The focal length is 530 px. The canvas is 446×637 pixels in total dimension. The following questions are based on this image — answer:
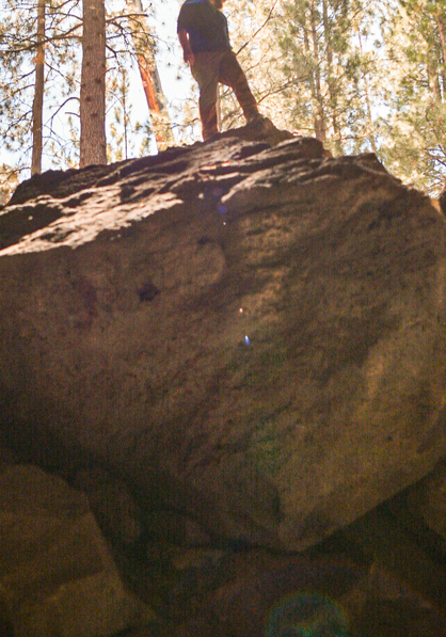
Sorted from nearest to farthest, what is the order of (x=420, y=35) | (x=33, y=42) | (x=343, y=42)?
(x=33, y=42)
(x=343, y=42)
(x=420, y=35)

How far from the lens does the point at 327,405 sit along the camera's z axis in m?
3.12

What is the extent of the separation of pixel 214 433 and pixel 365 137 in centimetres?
1454

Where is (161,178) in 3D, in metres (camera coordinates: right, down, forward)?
(-0.47, -1.08, 3.96)

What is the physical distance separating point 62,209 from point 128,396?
1.55m

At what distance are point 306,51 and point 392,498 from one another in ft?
45.2

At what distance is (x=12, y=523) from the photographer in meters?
3.07

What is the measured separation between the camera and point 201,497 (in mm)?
3372

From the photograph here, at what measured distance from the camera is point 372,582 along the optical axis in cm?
332

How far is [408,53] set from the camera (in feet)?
65.0

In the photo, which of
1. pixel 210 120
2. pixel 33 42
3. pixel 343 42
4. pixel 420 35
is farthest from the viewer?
pixel 420 35

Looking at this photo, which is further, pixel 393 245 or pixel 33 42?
pixel 33 42

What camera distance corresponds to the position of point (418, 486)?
3842 millimetres

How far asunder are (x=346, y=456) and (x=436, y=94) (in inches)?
807

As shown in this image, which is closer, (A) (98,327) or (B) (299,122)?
(A) (98,327)

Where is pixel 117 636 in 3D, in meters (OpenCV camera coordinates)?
(-0.57, 1.70, 3.05)

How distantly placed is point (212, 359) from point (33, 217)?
72.2 inches

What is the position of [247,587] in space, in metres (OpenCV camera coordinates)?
(0.14, 1.53, 3.21)

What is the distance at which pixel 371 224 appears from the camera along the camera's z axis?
10.9ft

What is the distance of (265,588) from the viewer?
3.22 metres

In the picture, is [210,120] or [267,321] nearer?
[267,321]

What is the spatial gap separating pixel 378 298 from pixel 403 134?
18096 millimetres

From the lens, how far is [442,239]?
3358 mm
